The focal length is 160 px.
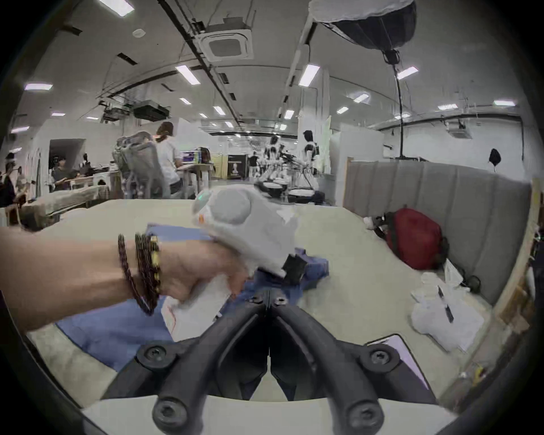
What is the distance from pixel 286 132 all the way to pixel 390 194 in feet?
24.143

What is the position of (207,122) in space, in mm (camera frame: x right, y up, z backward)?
(-3229, 4801, -6784)

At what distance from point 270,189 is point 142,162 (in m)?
2.935

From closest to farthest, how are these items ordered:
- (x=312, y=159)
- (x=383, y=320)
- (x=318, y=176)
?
(x=383, y=320) → (x=312, y=159) → (x=318, y=176)

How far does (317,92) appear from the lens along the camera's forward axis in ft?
15.832

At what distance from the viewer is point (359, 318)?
222 millimetres

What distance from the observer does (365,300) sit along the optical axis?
10.45 inches

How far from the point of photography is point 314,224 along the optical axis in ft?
2.287

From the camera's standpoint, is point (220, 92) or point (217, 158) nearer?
point (220, 92)

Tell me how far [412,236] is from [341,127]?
3038 mm

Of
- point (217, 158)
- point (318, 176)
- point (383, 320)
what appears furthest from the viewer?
point (217, 158)

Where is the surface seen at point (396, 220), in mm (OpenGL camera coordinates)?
(447, -10, -470)

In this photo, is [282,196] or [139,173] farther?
[282,196]

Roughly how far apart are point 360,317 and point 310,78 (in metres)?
4.993

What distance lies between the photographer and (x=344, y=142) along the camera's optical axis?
2717 mm

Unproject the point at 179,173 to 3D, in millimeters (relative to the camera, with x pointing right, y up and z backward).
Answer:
(-916, 437, -1386)

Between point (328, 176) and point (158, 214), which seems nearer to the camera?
point (158, 214)

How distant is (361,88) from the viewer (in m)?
4.810

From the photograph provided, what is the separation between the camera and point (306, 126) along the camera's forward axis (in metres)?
5.334

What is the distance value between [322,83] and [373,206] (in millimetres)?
6616

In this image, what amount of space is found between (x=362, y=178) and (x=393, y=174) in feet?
0.837

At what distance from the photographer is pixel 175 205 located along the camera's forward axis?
872 mm

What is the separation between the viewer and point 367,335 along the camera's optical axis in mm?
186
